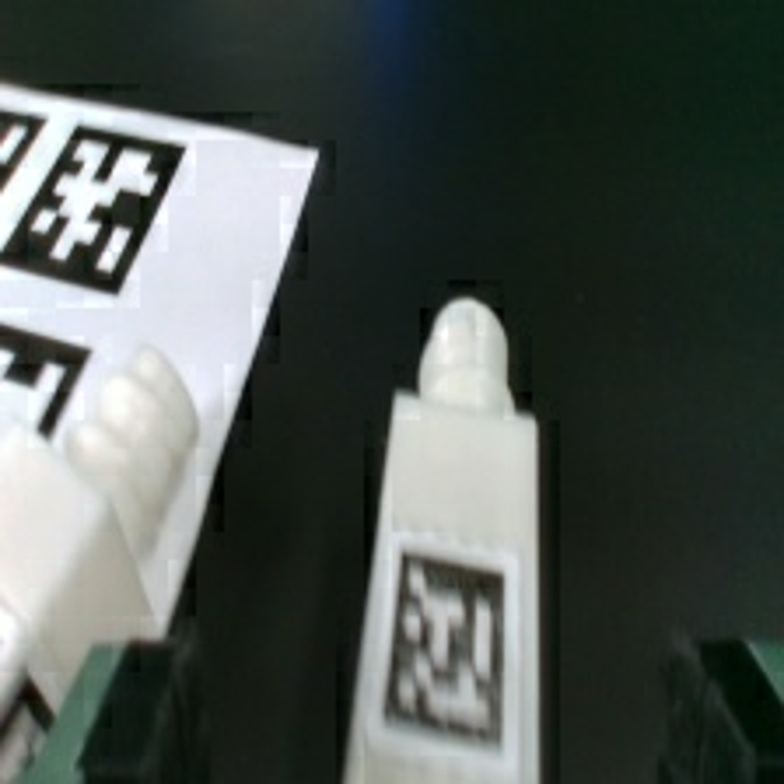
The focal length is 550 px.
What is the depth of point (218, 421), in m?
0.158
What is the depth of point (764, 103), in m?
0.219
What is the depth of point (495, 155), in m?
0.208
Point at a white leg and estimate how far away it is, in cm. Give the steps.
Location: (456, 491)
Opposite edges: (376, 540), (537, 540)
Span in pixels = 537 - 376 = 161 px
Actual span ≈ 3.1 cm
Depth = focal length · actual span / span in pixels = 550 · 3.1 / 161 = 10.6 cm
